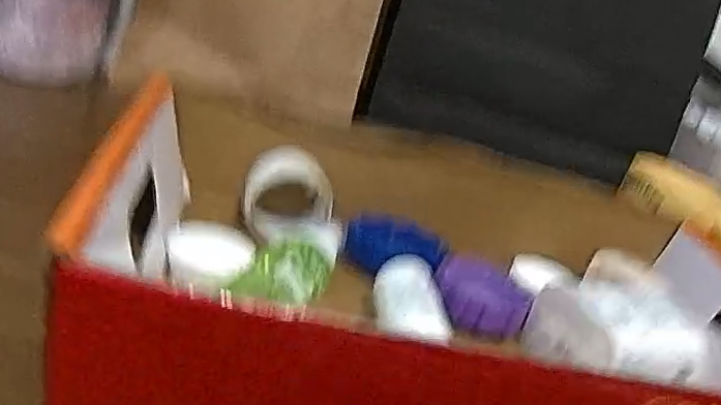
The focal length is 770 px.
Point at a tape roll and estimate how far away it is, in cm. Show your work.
Pixel: (283, 167)
Edges: (243, 192), (332, 198)
Span in pixels = sqrt((332 - 243)**2 + (198 - 192)**2) = 89 px
Actual span ~ 4.7 cm
Depth = focal length * actual span / span in pixels = 770 * 4.7 / 89 = 40.7 cm
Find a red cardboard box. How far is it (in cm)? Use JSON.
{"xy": [162, 382], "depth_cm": 20.6}
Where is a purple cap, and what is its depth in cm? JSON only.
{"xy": [484, 303], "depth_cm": 37.8}
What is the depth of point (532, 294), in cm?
39.8
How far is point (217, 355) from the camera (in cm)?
20.4
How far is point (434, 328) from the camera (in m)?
0.33
